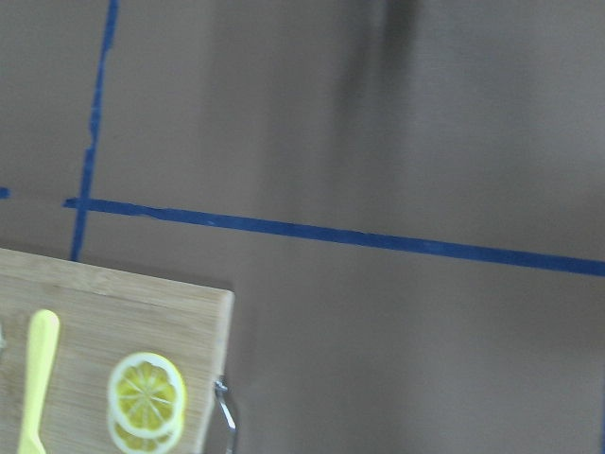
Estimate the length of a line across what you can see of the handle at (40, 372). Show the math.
Physical size ≈ 1.8 cm
Endpoints: (26, 371), (50, 374)
Size in the image = √((50 - 26)² + (374 - 371)²) = 24 px
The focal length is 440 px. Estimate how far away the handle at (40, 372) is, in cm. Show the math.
Depth = focal length · physical size / size in the image = 440 · 1.8 / 24 = 33.0 cm
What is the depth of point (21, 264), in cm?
34.8
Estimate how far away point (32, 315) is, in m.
0.342
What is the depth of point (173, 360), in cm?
31.8
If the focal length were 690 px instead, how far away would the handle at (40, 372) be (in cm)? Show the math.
Depth = focal length · physical size / size in the image = 690 · 1.8 / 24 = 51.8 cm
